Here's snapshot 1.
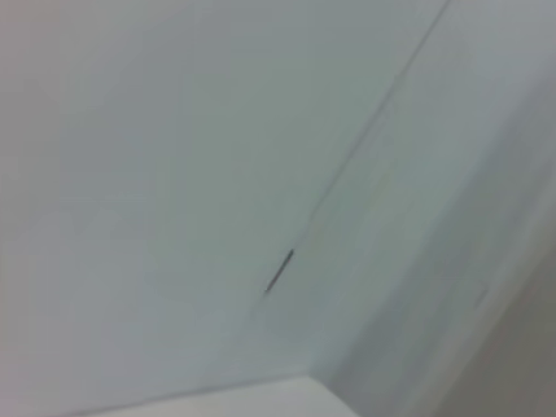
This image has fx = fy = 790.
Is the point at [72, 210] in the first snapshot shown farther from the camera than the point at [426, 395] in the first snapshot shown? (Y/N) N
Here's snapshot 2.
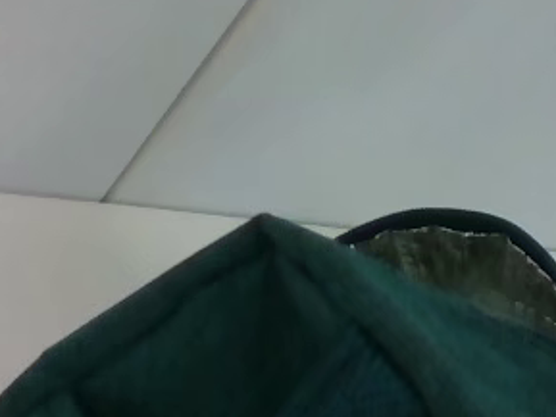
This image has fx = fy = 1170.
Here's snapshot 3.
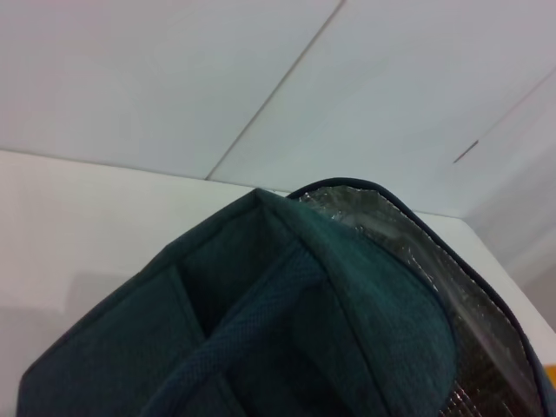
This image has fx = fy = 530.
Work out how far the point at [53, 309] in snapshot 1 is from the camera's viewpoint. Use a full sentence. In camera coordinates, the point at [53, 309] in snapshot 1 has a depth of 45.3 centimeters.
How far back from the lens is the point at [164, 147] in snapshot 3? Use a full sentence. Along the camera's viewing axis, the point at [164, 147] in snapshot 3 is 47.0 centimeters out.
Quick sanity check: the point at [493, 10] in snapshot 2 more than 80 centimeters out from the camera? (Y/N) N
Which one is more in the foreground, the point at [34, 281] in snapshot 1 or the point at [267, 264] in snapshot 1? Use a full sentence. Of the point at [34, 281] in snapshot 1 and the point at [267, 264] in snapshot 1, nearest the camera position is the point at [34, 281] in snapshot 1.
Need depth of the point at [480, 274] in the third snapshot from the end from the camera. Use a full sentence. The estimated depth of the point at [480, 274] in the third snapshot from the end from the camera is 130.3 centimeters.
